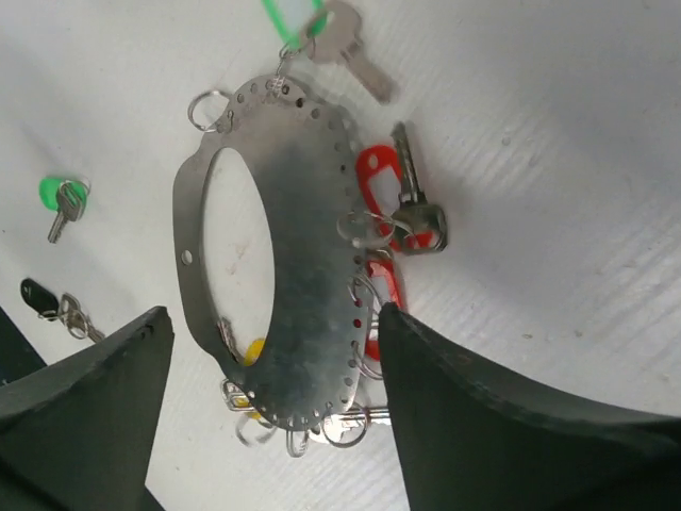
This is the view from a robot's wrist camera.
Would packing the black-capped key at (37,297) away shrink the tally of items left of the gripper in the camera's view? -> Yes
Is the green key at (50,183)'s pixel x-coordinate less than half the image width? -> Yes
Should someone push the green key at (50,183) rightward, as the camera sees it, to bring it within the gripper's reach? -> Yes
